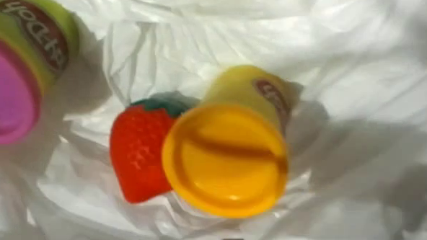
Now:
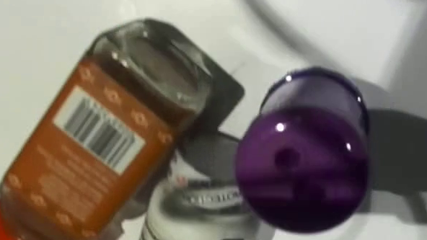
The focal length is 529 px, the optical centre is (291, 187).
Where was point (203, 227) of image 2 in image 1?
out of view
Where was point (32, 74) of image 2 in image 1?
out of view
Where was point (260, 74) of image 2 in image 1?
out of view
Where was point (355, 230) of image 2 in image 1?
out of view
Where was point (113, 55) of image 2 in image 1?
out of view
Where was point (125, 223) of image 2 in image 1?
out of view
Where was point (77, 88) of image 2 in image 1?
out of view
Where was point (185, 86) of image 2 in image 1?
out of view
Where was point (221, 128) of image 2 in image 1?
out of view
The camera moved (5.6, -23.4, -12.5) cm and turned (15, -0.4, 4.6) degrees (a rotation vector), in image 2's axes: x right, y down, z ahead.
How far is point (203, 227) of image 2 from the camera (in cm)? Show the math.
Same point in image 1: out of view, so can't triangulate
Depth ≈ 19.7 cm
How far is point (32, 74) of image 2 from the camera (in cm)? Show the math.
Same point in image 1: out of view, so can't triangulate
Depth ≈ 22.7 cm
